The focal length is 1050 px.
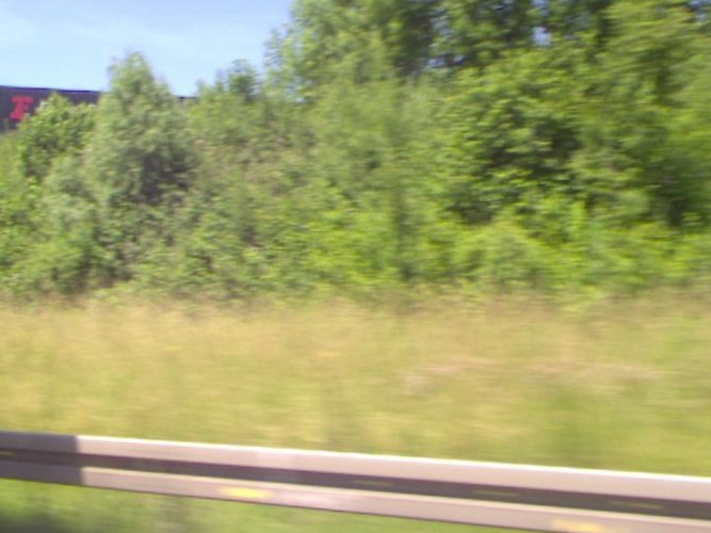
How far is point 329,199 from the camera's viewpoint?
77.9ft

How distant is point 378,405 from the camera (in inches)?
358

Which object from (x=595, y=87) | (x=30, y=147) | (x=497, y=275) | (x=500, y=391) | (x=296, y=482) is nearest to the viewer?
(x=296, y=482)

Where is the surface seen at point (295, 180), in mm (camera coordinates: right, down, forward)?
(-1524, -2046, 26007)

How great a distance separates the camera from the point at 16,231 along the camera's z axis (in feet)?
94.7

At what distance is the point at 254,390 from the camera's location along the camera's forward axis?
10.1 m

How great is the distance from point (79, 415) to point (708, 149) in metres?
14.2

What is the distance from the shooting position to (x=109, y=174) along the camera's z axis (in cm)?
2670

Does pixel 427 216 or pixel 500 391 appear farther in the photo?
pixel 427 216

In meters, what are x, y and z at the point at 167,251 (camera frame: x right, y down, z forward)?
(-4.46, -0.37, 24.38)

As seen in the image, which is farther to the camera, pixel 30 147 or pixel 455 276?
pixel 30 147

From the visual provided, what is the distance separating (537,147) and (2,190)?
16654mm

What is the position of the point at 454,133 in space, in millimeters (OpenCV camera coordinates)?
(1953, -2590, 22012)

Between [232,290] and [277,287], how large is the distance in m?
1.01

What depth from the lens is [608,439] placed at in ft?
25.9

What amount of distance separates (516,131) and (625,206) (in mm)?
3655

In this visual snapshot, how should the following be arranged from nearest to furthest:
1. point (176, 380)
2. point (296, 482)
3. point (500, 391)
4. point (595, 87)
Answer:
point (296, 482), point (500, 391), point (176, 380), point (595, 87)

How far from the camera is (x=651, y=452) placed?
783 cm

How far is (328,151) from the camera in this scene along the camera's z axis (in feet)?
79.9

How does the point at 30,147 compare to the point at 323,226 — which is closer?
the point at 323,226

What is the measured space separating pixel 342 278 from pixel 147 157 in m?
8.21

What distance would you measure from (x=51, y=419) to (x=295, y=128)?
767 inches

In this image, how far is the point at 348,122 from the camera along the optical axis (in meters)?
24.8
